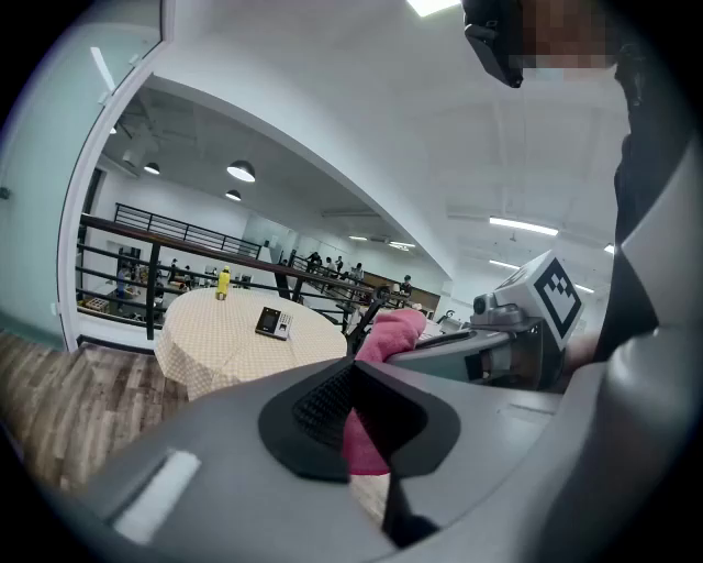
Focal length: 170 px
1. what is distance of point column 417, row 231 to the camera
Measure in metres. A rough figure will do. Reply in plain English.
Along the camera's viewing axis, point column 417, row 231 is 3.3 m out.
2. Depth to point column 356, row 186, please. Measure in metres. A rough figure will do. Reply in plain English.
Measured from the camera, point column 356, row 186 is 2.0 m away.
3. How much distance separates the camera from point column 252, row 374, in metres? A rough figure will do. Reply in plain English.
Point column 252, row 374 sits 0.5 m from the camera.
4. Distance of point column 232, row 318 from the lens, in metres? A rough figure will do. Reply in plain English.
The range from the camera to point column 232, row 318 is 0.8 m.
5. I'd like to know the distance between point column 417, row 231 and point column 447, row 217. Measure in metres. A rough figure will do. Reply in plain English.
The estimated distance from point column 447, row 217 to point column 417, row 231 is 2.0 m.
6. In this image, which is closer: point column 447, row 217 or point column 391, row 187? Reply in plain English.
Depth-wise, of point column 447, row 217 and point column 391, row 187, the nearer is point column 391, row 187.
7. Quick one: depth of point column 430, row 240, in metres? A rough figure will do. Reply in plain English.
The camera is separated from point column 430, row 240 by 3.9 m.
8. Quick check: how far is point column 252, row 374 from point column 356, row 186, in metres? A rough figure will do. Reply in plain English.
Taking depth into account, point column 252, row 374 and point column 356, row 186 are 2.2 m apart.
